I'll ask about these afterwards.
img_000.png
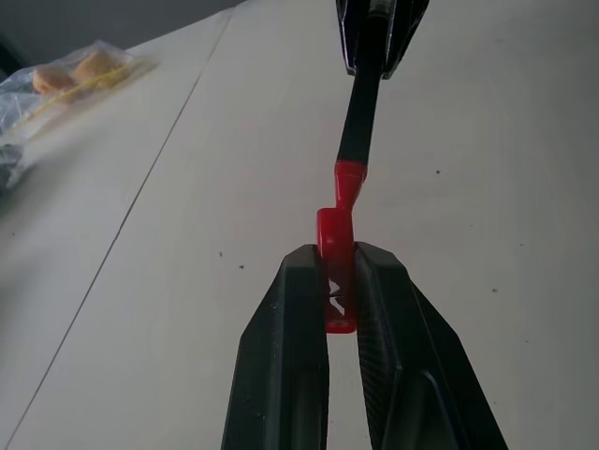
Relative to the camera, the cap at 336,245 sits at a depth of 0.10 metres.
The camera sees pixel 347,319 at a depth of 0.09 metres.
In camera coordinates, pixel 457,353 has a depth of 0.06 metres.
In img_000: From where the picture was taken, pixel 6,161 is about 0.36 metres away.
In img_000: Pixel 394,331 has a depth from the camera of 0.06 metres.
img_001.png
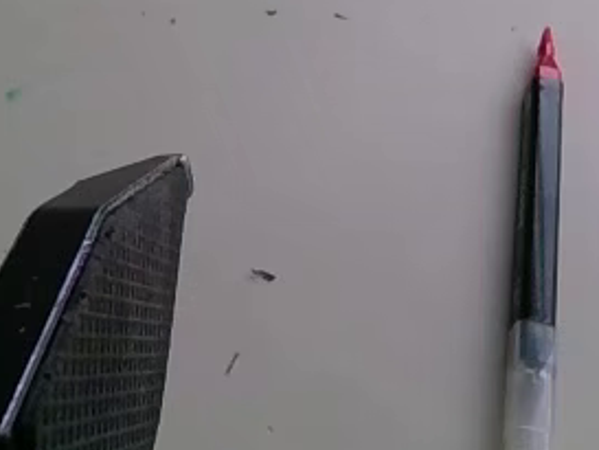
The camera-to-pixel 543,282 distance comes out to 0.21 metres.
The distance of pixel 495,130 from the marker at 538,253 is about 0.04 metres.
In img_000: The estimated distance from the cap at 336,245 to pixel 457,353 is 0.04 metres.
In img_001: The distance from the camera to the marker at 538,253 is 0.22 metres.
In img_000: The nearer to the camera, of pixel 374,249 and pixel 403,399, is pixel 403,399.
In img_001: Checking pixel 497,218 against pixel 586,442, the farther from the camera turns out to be pixel 497,218.
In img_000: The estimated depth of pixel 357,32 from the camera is 0.13 metres.
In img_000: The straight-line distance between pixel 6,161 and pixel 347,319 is 0.42 metres.
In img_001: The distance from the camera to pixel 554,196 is 0.23 metres.
